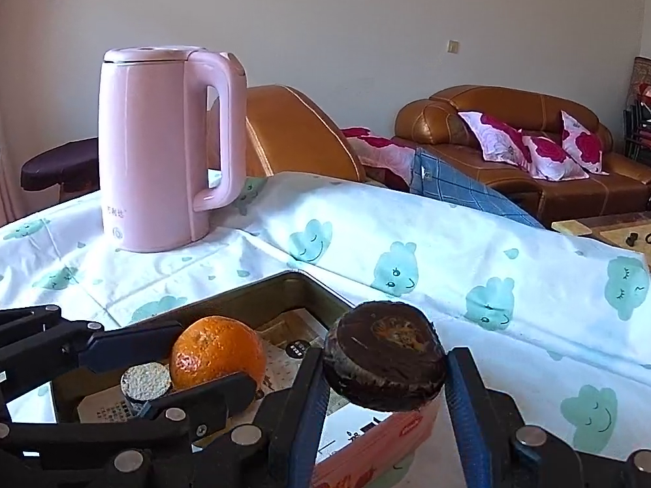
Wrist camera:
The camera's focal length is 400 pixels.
how wide would u say the dark wrinkled fruit at <384, 357> is
[cm] Just the number. Answer: 3.3
Please report the distance between the lens and the kettle at <156, 195>. [cm] Just the number. Answer: 36.6
Determine the distance from the kettle at <156, 195> to the dark wrinkled fruit at <384, 357>. [cm] Just the number. Answer: 36.3
